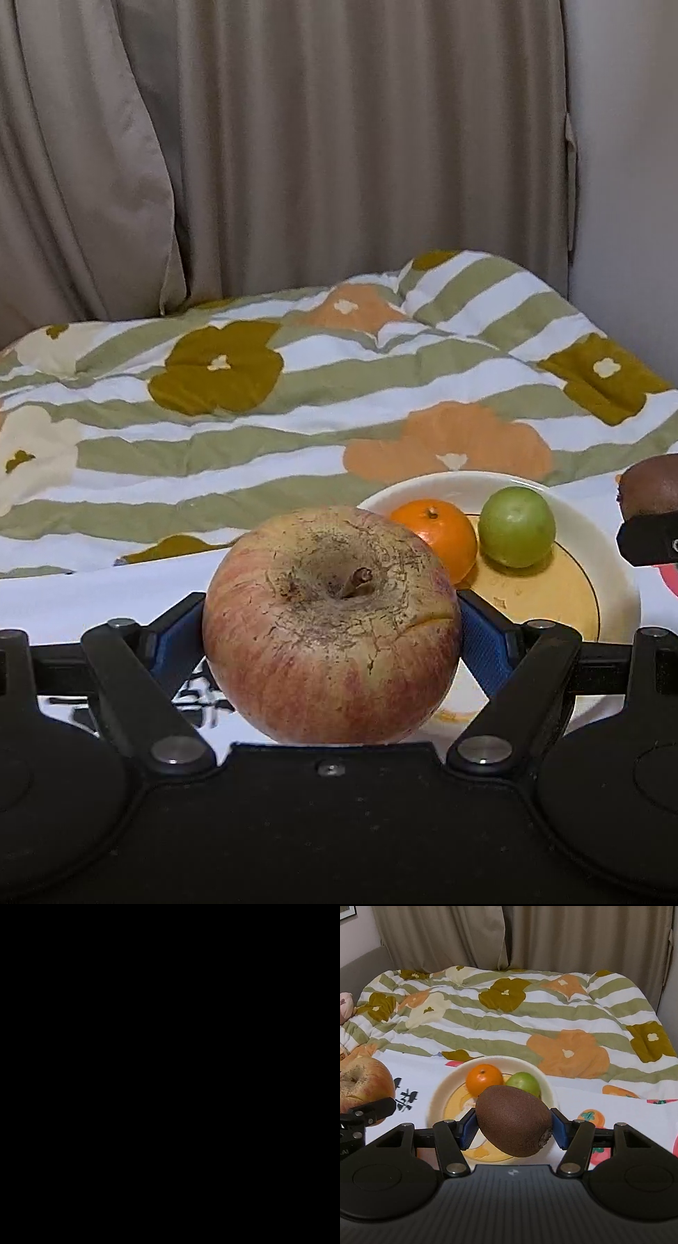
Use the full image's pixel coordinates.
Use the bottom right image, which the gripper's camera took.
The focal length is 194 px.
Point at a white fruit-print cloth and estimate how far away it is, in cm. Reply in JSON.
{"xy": [626, 1111], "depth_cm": 28.2}
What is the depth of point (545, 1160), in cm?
24.7
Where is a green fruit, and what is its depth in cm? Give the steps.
Position in the image: (525, 1081)
Edges: (511, 1076), (540, 1088)
Apparent size = √((540 - 511)² + (1088 - 1076)²) = 31 px
Actual size ≈ 4.8 cm
Distance = focal length × actual size / apparent size = 194 × 4.8 / 31 = 30.0 cm
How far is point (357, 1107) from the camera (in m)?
0.12
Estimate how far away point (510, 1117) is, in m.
0.12
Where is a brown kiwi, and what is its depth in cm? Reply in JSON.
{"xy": [513, 1120], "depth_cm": 11.5}
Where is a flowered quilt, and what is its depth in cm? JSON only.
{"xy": [509, 1023], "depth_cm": 76.4}
